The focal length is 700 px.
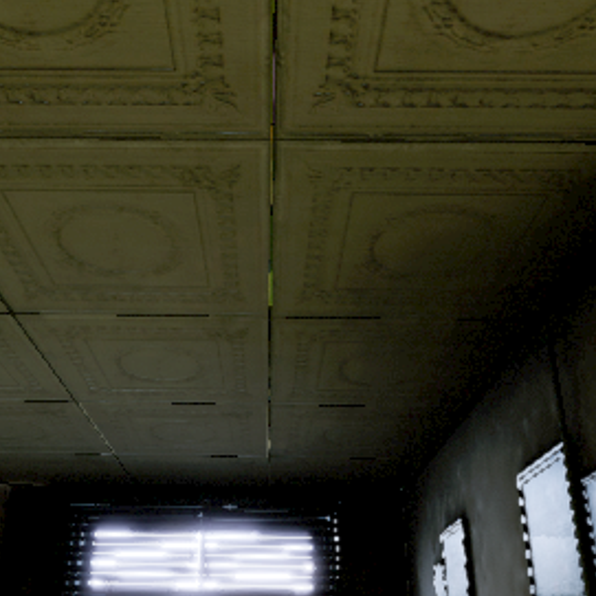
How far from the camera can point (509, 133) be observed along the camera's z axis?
1.84 metres

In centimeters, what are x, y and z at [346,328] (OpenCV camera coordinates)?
(18, 13, 281)

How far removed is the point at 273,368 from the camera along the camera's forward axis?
316 cm

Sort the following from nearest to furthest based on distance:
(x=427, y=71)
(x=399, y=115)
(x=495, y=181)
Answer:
(x=427, y=71), (x=399, y=115), (x=495, y=181)

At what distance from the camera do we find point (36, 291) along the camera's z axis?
252cm

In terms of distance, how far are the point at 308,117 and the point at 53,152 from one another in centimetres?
68

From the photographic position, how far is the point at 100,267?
2.38 metres

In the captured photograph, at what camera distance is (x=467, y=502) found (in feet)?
12.1

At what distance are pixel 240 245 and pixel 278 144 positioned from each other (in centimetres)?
49

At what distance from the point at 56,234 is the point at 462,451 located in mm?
2519

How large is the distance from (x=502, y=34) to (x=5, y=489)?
4.79m

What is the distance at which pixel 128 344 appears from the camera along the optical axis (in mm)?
2926

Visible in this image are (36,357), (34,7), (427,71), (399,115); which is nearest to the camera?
(34,7)

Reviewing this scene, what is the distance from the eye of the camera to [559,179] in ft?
6.57

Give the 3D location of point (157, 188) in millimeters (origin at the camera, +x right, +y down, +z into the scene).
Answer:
(-404, -301, 2007)

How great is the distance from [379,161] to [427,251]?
1.61 ft

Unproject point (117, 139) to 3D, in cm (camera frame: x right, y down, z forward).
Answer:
(-47, -40, 183)

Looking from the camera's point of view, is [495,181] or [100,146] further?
[495,181]

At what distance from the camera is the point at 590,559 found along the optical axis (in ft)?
7.44

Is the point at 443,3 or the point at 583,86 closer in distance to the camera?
the point at 443,3

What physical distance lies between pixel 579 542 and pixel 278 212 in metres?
1.42

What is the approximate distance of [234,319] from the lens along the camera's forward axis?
2.73m

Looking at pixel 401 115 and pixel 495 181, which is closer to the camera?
pixel 401 115
